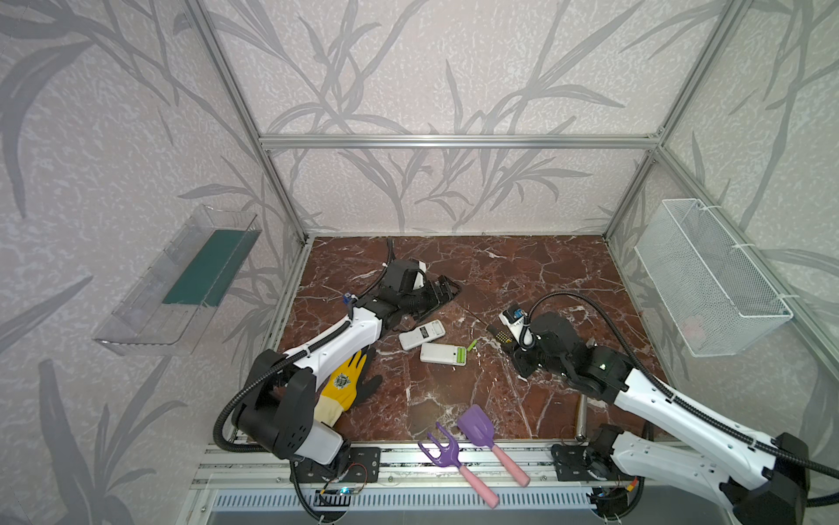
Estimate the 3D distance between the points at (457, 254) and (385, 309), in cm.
60.1
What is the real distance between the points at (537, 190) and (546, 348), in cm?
71.1
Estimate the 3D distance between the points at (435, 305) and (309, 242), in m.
0.74
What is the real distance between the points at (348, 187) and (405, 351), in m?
0.60
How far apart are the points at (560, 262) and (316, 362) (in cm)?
94.6
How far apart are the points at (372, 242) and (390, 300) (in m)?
0.60
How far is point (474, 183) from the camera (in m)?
1.12
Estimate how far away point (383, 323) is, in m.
0.62
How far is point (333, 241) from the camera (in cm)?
123.9
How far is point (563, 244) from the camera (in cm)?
123.1
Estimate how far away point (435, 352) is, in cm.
93.3
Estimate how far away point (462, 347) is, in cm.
94.6
